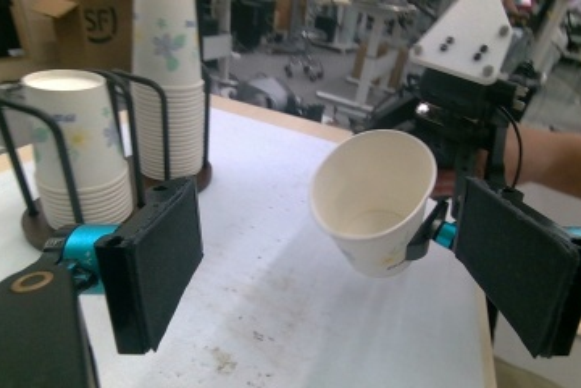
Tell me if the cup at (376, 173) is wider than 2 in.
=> yes
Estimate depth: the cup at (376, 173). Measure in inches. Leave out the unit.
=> 8.8
